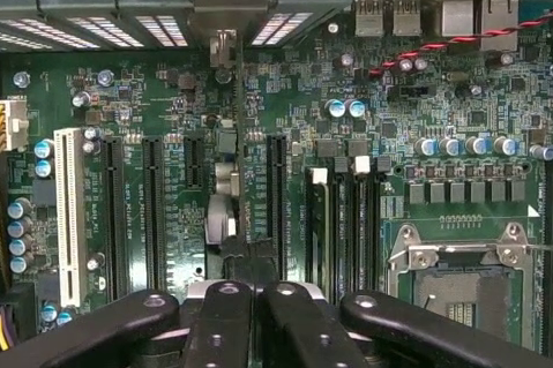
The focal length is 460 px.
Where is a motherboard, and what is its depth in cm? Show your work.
Location: (397, 180)
Edges: (9, 178), (546, 183)
Span in pixels = sqrt((546 - 9)^2 + (183 - 178)^2) = 537 px
Physical span: about 27.4 cm
Distance = focal length * physical span / span in pixels = 460 * 27.4 / 537 = 23.5 cm
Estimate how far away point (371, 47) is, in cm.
22.6
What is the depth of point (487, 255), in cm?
23.1
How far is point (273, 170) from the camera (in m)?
0.224
